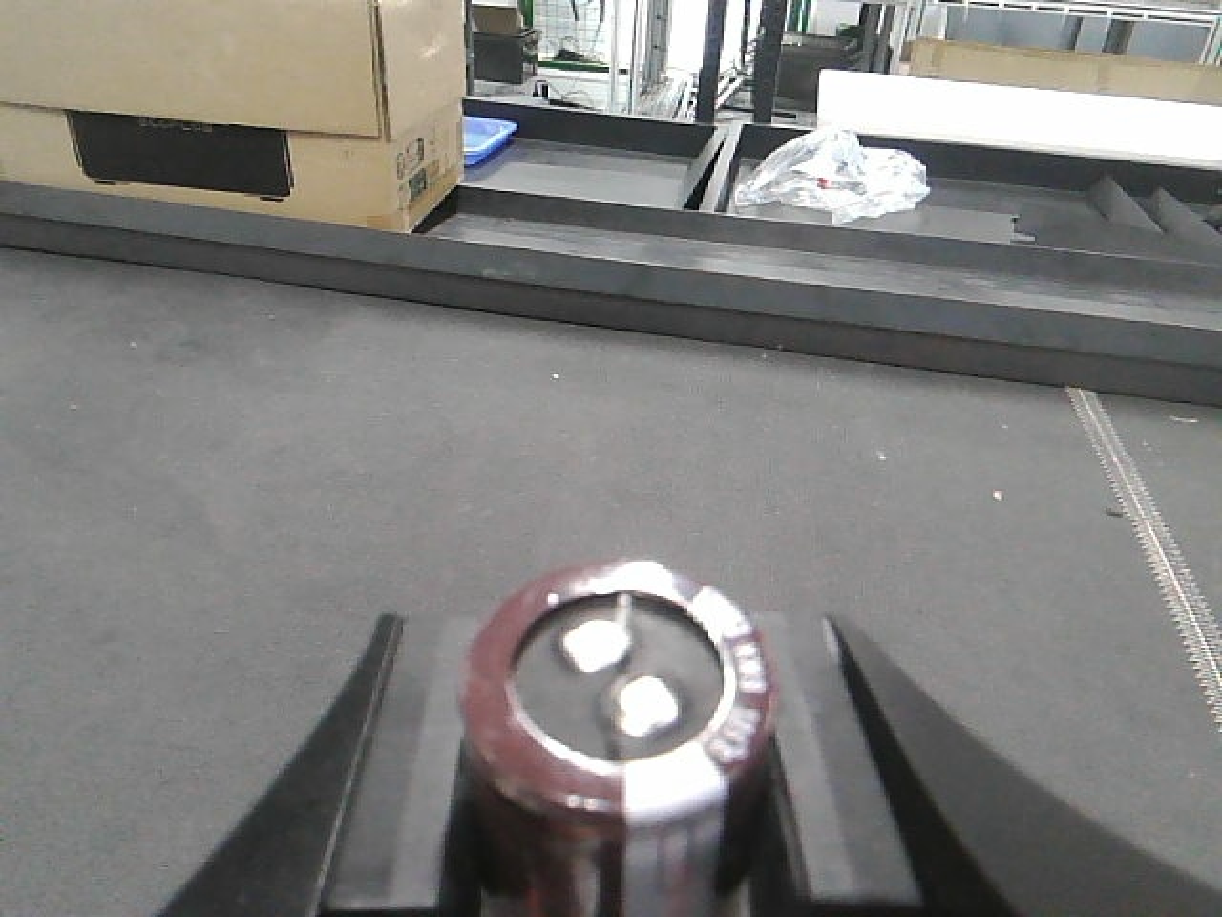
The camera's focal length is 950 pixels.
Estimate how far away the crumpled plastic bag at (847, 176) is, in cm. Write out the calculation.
Physical size ≈ 29.7 cm
Opposite edges: (757, 166), (928, 186)
Size in the image = sqrt((928 - 757)^2 + (186 - 166)^2) = 172 px
Depth = focal length * physical size / size in the image = 950 * 29.7 / 172 = 164.0 cm
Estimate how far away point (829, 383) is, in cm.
91.8
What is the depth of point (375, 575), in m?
0.651
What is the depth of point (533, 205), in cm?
125.8
